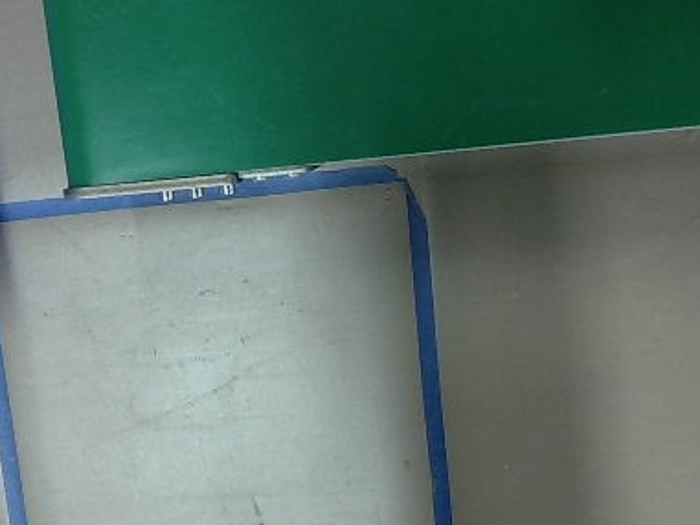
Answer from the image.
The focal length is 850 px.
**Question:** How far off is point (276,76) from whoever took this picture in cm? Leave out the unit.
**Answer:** 38.5

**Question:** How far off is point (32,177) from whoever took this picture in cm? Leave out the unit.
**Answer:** 45.7

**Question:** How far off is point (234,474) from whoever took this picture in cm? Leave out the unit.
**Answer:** 47.8

